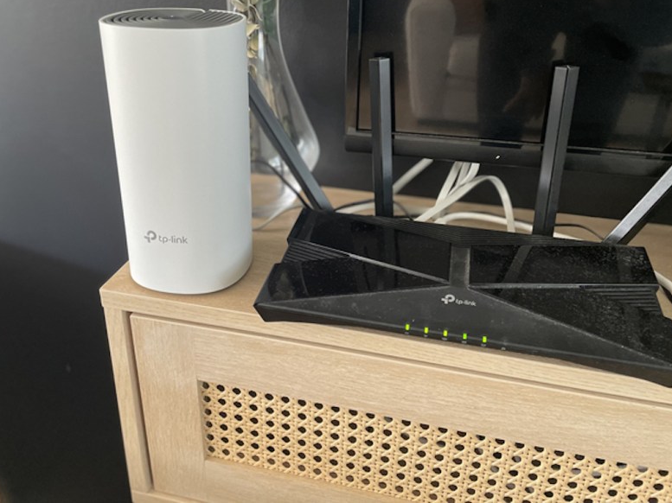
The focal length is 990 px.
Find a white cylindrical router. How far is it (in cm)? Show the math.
Pixel: (180, 143)
Edge pixels: (169, 9), (195, 291)
Apparent size = sqrt((195 - 169)^2 + (291 - 9)^2) = 283 px
True size ≈ 18.4 cm
Distance = focal length * true size / apparent size = 990 * 18.4 / 283 = 64.4 cm
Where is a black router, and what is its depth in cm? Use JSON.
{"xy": [476, 292], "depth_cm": 64.1}
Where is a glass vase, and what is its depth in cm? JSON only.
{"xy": [266, 66], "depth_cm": 75.7}
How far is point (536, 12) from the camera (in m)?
0.690
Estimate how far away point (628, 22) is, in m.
0.679
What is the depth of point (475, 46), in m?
0.709
